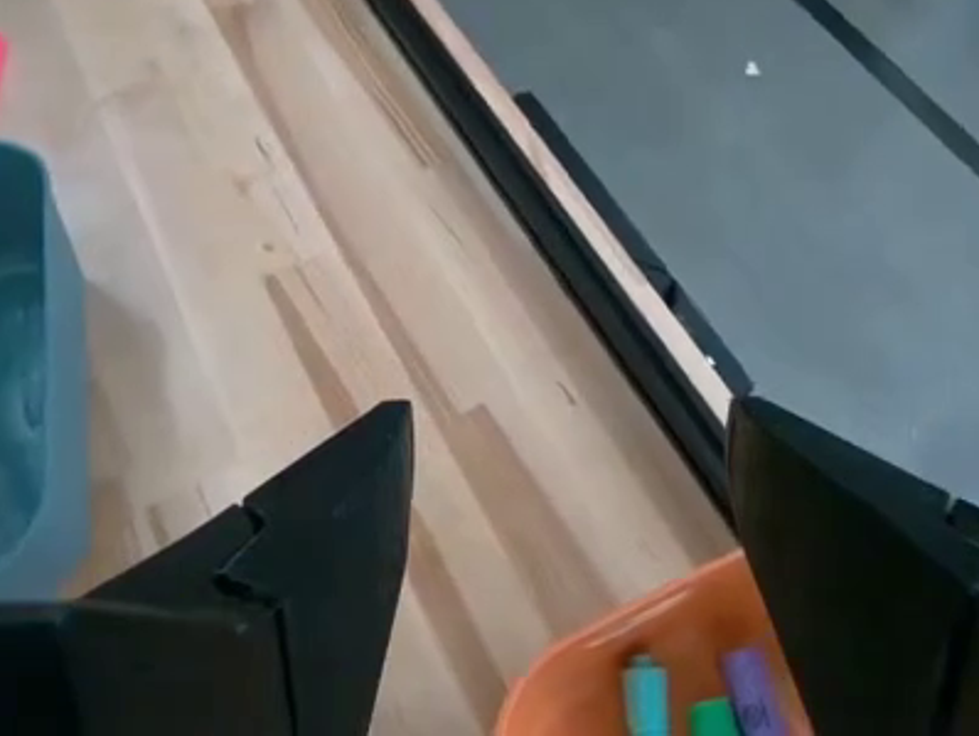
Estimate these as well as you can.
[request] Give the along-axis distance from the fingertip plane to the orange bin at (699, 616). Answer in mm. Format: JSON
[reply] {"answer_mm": 157}
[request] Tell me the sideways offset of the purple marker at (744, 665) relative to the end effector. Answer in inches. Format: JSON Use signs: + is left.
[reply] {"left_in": -3.4}
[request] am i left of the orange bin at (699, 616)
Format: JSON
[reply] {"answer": true}
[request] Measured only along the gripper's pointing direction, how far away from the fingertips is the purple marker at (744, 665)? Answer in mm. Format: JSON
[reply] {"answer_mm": 156}
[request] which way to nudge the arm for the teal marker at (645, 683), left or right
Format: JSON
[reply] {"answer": "right"}
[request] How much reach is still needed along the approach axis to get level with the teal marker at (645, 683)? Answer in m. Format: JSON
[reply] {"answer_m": 0.141}
